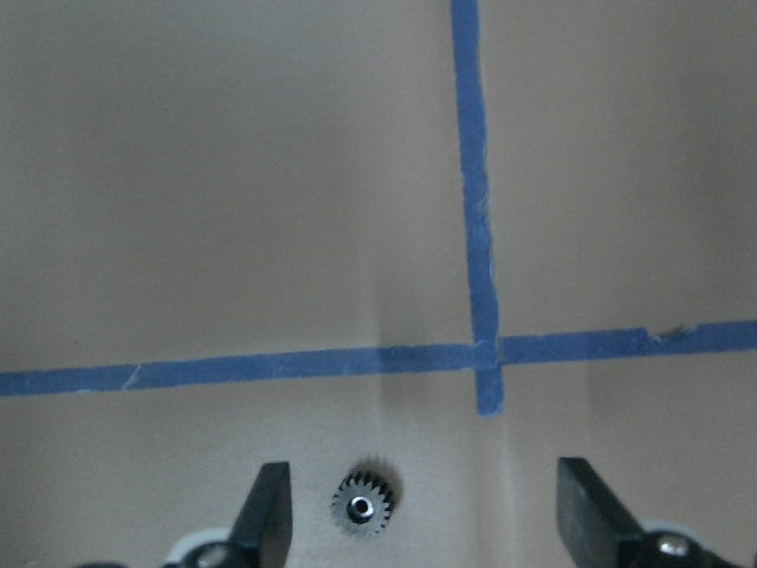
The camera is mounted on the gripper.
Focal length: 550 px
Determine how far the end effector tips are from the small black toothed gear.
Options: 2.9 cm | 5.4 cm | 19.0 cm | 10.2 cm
5.4 cm
